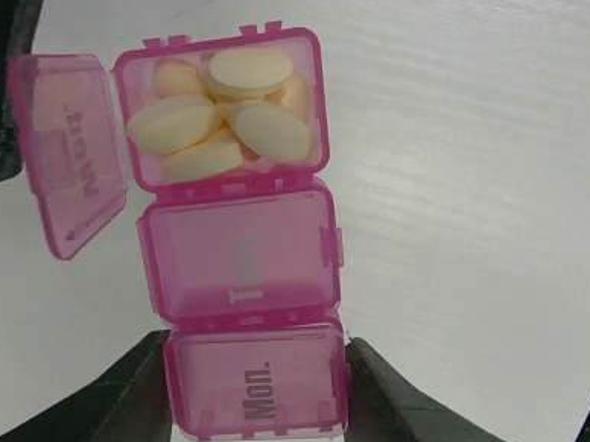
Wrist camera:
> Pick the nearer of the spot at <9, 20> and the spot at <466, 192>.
spot at <9, 20>
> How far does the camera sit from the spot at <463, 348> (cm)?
21.9
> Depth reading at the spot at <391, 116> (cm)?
20.1
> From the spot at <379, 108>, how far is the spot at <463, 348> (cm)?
9.2
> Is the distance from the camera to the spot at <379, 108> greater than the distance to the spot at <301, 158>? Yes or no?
Yes
